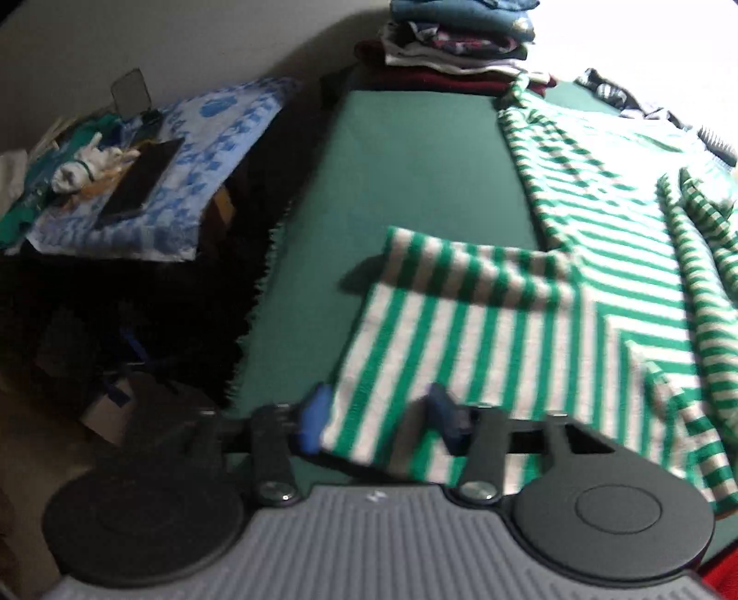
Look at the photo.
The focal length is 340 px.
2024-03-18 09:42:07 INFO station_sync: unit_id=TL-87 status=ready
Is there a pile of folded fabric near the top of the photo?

Yes, there is.

Tell me the distance between the green bed at [415, 162] and the spot at pixel [110, 251].

34.0 centimetres

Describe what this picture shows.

A two-fingered gripper is over a green-covered surface with a striped green and white garment spread on it, a stack of folded cloth at the far end, and a cluttered side table with a blue and white patterned cover on the left.

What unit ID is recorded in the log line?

TL-87

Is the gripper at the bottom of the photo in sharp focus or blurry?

Somewhat blurry

